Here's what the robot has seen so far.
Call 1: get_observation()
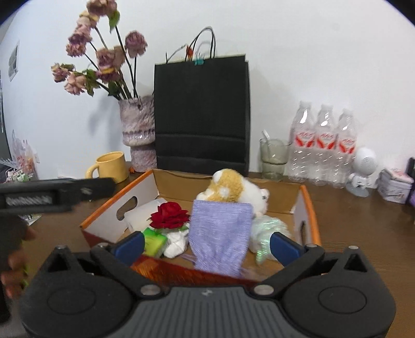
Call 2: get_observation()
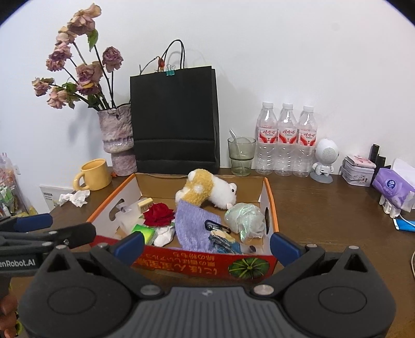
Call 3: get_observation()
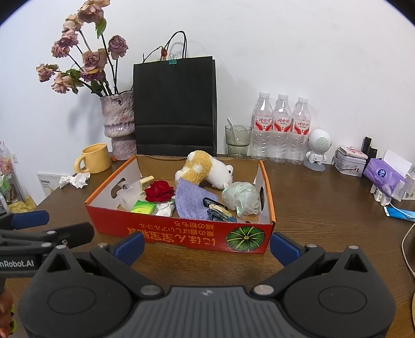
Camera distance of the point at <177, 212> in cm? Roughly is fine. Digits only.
39

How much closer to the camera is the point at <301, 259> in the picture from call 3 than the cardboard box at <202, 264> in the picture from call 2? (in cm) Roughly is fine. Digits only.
19

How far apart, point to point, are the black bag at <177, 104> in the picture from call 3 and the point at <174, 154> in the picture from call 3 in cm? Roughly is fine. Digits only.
16

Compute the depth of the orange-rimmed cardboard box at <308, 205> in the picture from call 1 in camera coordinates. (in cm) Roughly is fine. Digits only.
28

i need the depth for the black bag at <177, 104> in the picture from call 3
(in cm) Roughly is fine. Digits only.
52

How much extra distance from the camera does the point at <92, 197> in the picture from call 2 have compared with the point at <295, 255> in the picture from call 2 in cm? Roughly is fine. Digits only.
43

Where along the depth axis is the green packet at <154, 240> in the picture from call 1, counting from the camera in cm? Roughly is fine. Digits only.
27

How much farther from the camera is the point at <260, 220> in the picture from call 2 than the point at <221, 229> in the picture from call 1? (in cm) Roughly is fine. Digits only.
6

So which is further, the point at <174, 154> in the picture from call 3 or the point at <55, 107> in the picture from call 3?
point at <55, 107> in the picture from call 3

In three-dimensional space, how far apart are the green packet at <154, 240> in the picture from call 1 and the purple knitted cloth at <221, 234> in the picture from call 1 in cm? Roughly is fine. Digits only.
10

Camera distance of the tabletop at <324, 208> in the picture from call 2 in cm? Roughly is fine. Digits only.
43

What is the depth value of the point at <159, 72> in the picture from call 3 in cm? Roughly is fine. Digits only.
48

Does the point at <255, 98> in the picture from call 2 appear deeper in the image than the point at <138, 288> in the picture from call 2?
Yes

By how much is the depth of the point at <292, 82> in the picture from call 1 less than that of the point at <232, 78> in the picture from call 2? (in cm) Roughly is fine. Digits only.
8

